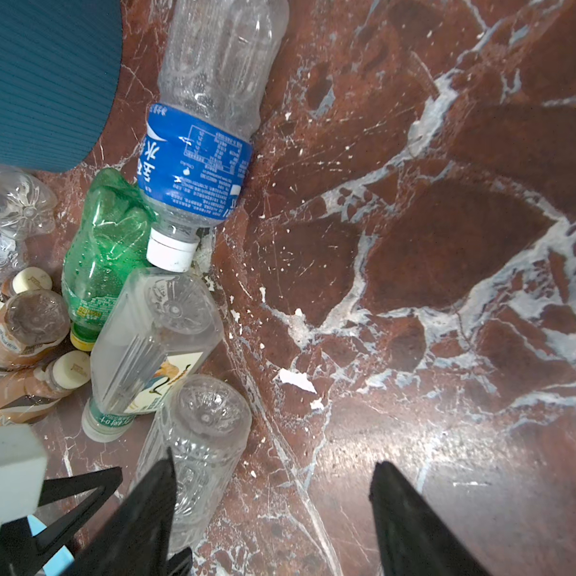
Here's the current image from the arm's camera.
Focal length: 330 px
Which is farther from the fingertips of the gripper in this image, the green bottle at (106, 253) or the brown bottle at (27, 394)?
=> brown bottle
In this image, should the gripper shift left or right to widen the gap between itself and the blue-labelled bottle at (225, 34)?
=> right
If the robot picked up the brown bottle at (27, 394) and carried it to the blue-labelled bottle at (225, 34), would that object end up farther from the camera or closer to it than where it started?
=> closer
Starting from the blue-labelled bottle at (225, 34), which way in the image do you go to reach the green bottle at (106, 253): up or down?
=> down
